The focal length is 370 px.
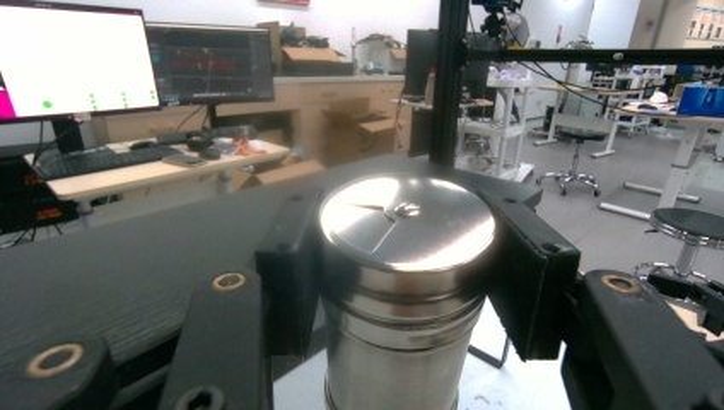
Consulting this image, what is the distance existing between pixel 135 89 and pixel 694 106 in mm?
2875

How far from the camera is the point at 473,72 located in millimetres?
2253

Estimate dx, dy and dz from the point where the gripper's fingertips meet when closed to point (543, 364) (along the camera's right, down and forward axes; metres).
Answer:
(0.205, 0.181, 0.324)

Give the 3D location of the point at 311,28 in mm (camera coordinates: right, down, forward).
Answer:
(-452, -1569, 3262)

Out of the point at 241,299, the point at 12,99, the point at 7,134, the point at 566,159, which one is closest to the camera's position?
the point at 241,299

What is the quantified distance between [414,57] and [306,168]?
3.117 ft

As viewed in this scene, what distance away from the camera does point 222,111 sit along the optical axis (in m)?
2.418

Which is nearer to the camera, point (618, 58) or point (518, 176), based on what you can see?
point (618, 58)

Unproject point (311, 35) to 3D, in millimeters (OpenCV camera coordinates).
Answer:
(-450, -1505, 3255)

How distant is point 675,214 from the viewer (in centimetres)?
153.2

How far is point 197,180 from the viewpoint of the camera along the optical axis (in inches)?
68.28

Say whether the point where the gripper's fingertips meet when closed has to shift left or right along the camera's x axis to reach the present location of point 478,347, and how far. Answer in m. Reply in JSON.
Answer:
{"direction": "right", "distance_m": 0.135}

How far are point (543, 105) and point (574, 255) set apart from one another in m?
5.689

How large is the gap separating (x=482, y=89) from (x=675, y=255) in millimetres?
1440

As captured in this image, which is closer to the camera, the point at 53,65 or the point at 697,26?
the point at 53,65

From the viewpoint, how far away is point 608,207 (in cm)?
261.7

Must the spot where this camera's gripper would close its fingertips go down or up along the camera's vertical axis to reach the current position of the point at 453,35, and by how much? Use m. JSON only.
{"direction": "up", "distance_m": 0.628}

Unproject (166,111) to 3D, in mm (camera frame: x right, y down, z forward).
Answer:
(-1144, -549, 2150)

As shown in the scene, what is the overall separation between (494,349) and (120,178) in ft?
3.823

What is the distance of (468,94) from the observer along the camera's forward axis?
231.2 cm

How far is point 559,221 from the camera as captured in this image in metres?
2.445

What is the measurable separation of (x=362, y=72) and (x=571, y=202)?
2.009m

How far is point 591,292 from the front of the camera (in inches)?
2.50

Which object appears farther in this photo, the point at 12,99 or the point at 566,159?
the point at 566,159

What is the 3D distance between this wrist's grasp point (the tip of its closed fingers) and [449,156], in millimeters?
1512

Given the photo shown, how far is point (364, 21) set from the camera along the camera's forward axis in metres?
3.611

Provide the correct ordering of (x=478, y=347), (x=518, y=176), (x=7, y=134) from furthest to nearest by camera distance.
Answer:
1. (x=518, y=176)
2. (x=7, y=134)
3. (x=478, y=347)
